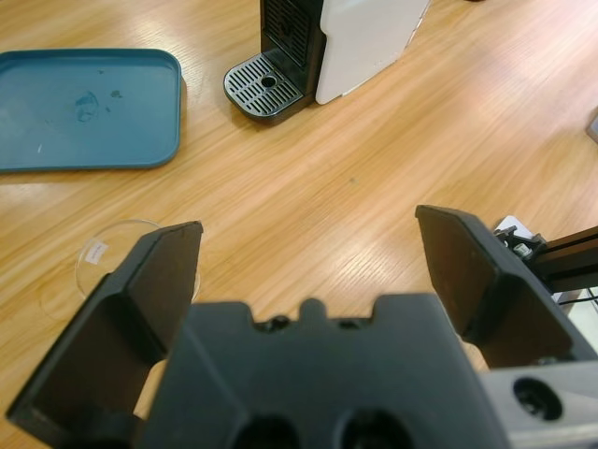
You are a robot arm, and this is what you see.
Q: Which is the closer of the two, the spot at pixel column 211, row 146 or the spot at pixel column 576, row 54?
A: The spot at pixel column 211, row 146 is closer to the camera.
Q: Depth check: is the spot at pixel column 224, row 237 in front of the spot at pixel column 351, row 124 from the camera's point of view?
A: Yes
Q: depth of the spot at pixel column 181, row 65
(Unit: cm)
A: I'd estimate 36.4 cm.
